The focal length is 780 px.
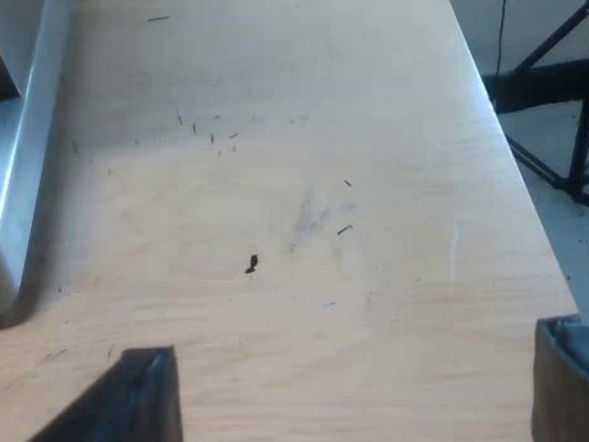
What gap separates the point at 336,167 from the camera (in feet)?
1.575

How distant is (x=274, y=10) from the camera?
0.606 metres

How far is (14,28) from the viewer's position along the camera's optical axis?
48.5cm

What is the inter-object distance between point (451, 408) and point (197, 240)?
175mm

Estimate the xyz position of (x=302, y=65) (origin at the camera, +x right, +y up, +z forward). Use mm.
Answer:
(5, 111, 555)

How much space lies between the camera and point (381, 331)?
0.396 meters

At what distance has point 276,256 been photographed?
1.439 ft

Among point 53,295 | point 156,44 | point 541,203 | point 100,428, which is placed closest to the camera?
point 100,428

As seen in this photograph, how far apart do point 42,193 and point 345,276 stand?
20.3 cm

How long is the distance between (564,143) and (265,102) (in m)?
1.144

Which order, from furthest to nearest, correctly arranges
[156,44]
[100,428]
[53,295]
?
[156,44] > [53,295] > [100,428]

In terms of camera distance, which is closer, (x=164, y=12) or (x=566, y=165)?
(x=164, y=12)

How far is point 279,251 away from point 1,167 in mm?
156

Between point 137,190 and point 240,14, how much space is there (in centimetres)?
19.3

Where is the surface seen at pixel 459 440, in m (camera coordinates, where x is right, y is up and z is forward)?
(0.074, -0.099, 0.351)

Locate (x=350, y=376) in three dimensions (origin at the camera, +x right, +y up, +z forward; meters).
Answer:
(0.027, -0.076, 0.381)

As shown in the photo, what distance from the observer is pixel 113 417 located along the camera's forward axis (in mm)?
92

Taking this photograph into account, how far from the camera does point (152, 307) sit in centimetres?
42.5

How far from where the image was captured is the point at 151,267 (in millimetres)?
444

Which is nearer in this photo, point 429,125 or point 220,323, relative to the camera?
point 220,323

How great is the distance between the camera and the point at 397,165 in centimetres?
47.5

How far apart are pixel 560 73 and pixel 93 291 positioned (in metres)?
1.346

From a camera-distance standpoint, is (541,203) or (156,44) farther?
(541,203)
